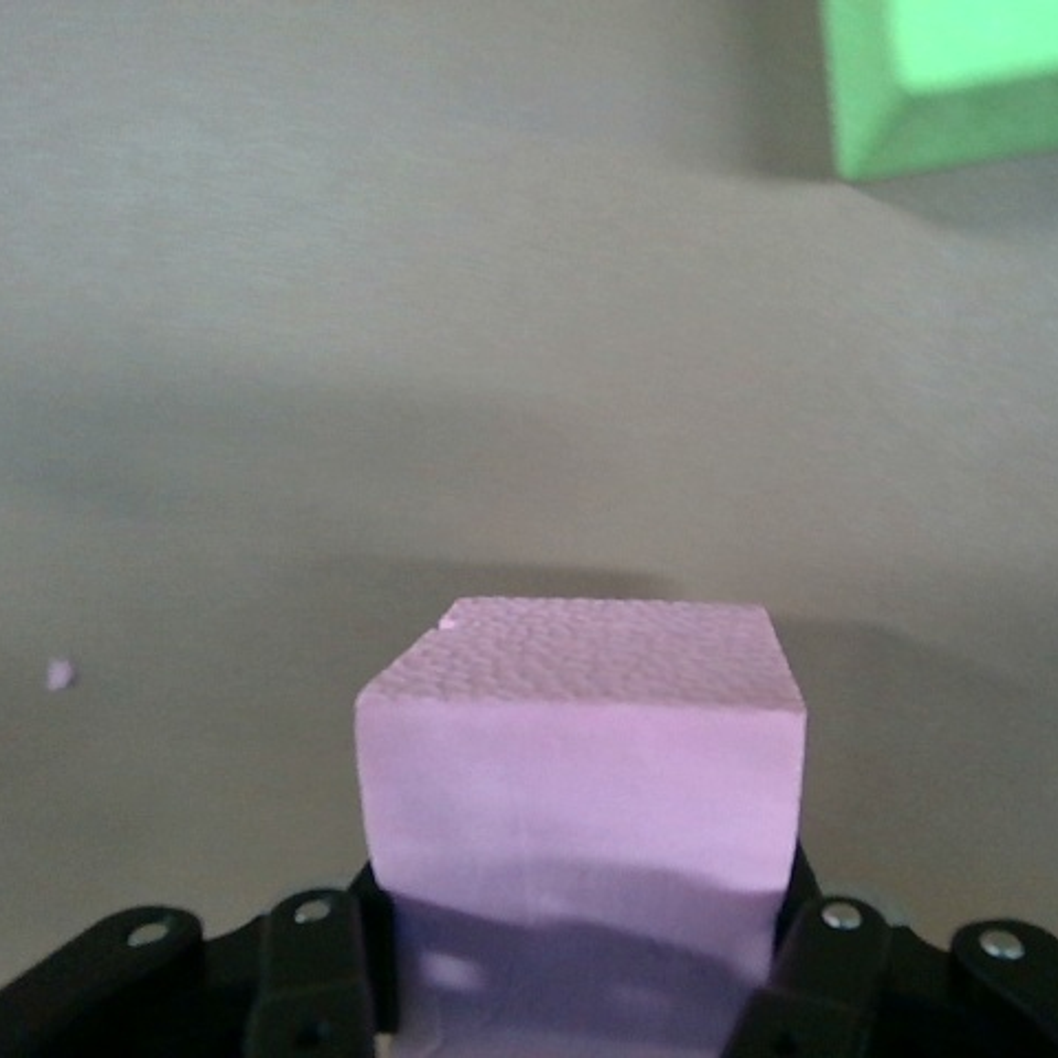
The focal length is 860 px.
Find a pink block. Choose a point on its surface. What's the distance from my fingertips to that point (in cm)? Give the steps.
Where the fingertips would meet: pixel (601, 861), depth ≈ 16.4 cm
Pink block: pixel (583, 765), depth ≈ 11.5 cm
Forward = object depth - fingertip depth = 11.5 - 16.4 = -4.9 cm
Right of the fingertips ≈ 0.1 cm
Down from the fingertips ≈ -3.2 cm
Total distance = √(forward² + right² + down²) = √((-4.9)² + 0.1² + (-3.2)²) = 5.9 cm
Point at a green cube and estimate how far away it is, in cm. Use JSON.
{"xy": [940, 82], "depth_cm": 14.0}
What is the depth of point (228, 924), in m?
0.235
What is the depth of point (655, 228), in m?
0.203
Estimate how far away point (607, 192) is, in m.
0.202
